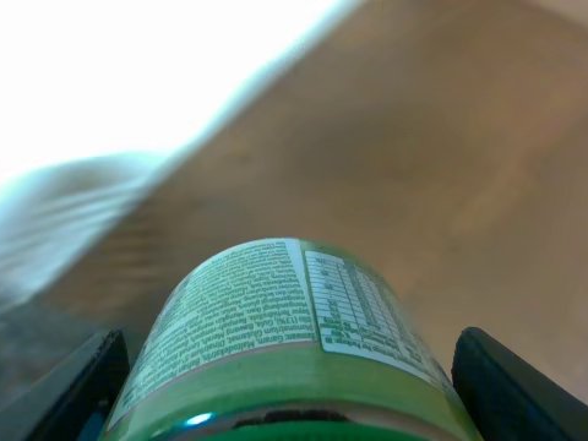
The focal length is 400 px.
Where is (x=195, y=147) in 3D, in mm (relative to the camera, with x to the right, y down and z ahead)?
(-138, -102, 561)

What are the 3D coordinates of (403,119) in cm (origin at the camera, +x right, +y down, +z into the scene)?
(12.7, -11.7, 45.7)

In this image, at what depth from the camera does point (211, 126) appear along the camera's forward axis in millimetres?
563

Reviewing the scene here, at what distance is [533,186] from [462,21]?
227mm

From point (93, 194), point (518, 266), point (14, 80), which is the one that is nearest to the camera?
point (518, 266)

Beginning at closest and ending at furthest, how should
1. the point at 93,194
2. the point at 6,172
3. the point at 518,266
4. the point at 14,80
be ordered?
the point at 518,266 → the point at 14,80 → the point at 6,172 → the point at 93,194

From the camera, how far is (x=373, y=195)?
0.439 m

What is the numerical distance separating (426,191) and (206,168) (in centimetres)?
29.0

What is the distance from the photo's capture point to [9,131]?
41.9 cm

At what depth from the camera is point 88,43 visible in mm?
410

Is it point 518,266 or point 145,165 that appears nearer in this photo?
point 518,266

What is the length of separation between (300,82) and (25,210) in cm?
38.2

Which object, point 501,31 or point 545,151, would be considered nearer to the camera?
point 545,151

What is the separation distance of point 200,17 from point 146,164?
208 mm

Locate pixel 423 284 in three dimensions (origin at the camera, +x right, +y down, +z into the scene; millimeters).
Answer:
(127, 63, 389)

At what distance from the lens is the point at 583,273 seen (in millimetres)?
341

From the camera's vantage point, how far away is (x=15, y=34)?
0.366 m

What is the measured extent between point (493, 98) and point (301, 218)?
247 mm

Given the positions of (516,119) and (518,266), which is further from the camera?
(516,119)

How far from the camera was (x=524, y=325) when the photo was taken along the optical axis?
34.5cm

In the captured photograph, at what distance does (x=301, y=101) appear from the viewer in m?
0.519

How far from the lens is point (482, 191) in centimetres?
39.7

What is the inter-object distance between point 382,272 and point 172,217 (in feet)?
0.952
